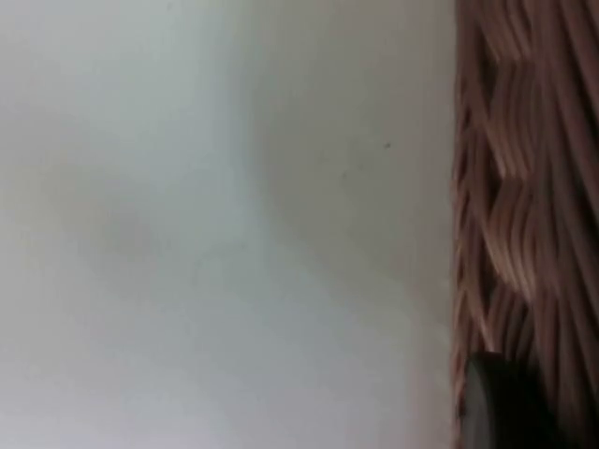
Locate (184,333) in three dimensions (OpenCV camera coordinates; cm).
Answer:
(-2.8, 2.4, 13.7)

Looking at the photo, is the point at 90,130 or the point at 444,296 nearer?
the point at 90,130

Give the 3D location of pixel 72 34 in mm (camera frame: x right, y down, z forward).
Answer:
(-48, -42, 121)

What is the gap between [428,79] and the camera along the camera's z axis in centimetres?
14.6

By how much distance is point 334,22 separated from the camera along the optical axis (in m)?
0.137

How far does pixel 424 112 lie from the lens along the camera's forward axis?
147 millimetres

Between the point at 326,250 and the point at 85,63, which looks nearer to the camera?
the point at 85,63

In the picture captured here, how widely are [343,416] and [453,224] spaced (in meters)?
0.059

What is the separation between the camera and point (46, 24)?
119mm

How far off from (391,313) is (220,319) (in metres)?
0.046

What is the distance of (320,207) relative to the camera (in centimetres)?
14.3

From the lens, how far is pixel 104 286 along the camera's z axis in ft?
0.427

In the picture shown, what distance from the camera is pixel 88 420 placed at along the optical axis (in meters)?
0.133

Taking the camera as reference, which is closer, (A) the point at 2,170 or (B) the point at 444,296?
(A) the point at 2,170

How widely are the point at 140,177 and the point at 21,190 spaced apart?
24 millimetres

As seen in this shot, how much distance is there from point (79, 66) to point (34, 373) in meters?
0.068

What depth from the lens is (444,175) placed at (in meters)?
0.152

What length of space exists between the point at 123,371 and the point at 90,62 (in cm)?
6.9

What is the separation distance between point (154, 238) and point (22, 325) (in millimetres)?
33

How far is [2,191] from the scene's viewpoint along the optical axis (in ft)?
0.398

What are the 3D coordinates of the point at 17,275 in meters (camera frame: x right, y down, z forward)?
(-0.061, 0.009, 0.125)
